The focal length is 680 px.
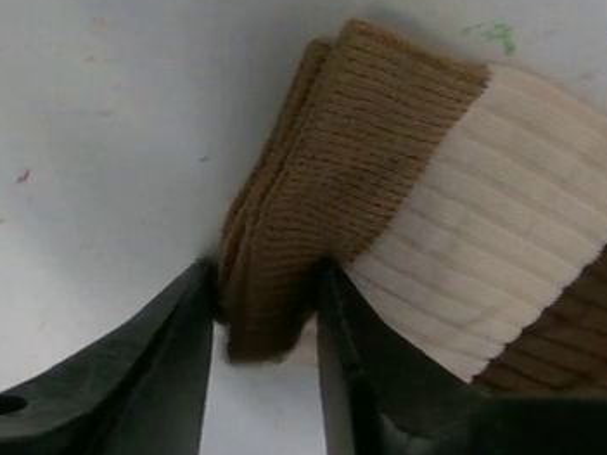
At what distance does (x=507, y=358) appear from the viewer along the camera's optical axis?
0.161 m

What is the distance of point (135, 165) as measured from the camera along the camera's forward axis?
5.22 inches

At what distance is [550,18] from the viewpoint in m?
0.119

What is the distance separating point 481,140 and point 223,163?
0.165 ft

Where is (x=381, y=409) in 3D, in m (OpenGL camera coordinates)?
(0.008, -0.019, -0.073)

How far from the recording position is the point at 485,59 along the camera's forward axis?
0.124 meters

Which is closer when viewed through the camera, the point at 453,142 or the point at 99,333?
the point at 453,142

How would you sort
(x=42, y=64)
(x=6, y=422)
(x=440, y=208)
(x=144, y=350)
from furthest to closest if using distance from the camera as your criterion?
(x=440, y=208)
(x=42, y=64)
(x=144, y=350)
(x=6, y=422)

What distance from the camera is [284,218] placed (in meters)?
0.131

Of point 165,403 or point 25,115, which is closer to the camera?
point 165,403

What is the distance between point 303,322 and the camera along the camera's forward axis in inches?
6.08

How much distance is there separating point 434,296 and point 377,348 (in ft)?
0.193

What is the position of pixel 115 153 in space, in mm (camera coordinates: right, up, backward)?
(-37, 15, -131)

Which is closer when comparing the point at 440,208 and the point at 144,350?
the point at 144,350

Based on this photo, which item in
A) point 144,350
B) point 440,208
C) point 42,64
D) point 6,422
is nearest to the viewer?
point 6,422

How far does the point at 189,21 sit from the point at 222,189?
1.38 inches

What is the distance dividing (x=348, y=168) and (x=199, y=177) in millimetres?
30

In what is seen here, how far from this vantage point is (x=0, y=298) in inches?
5.93

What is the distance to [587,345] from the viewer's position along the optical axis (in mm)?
161

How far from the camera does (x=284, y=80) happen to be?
0.124m

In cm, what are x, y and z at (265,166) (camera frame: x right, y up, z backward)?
(-0.7, 1.2, -13.0)

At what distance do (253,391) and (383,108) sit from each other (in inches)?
3.33
